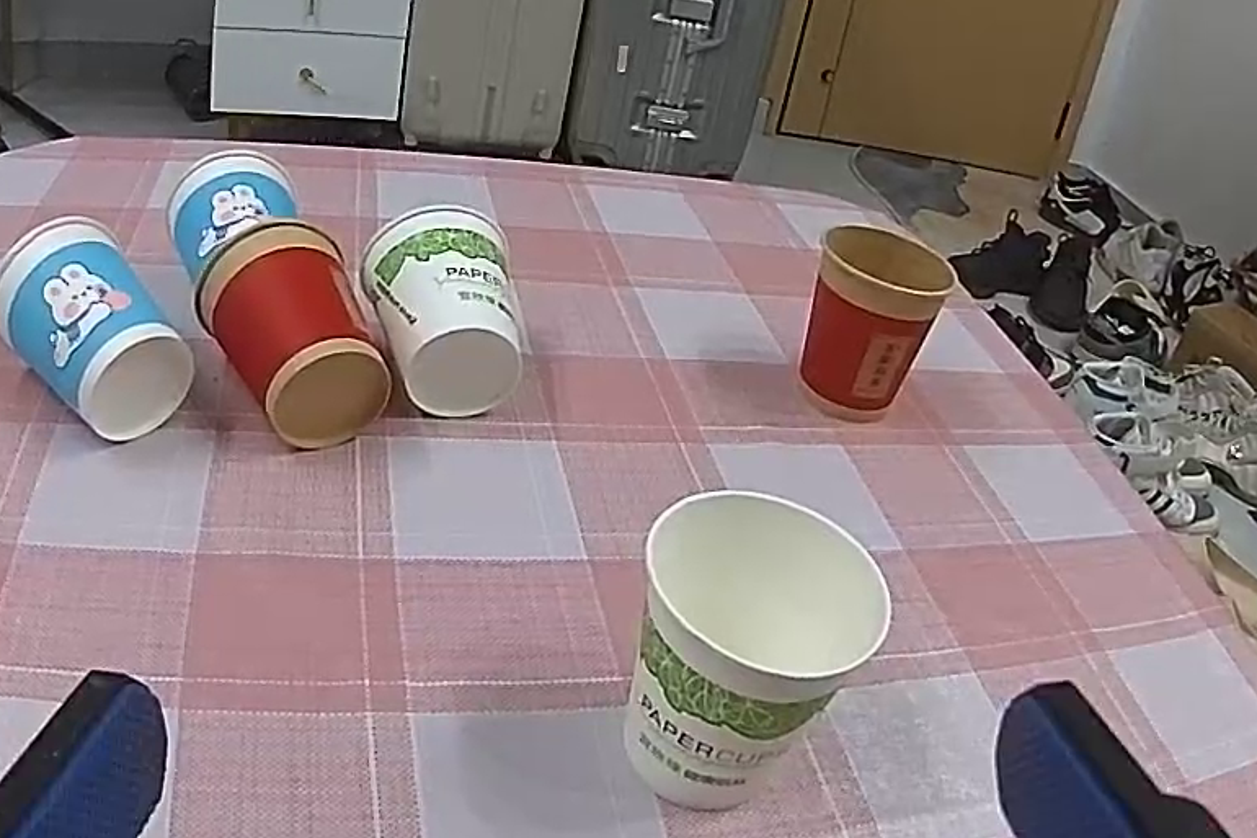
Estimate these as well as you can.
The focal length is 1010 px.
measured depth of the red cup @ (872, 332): 48.6 centimetres
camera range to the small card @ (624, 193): not visible
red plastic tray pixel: not in frame
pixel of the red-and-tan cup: (297, 348)
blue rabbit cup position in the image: (93, 332)
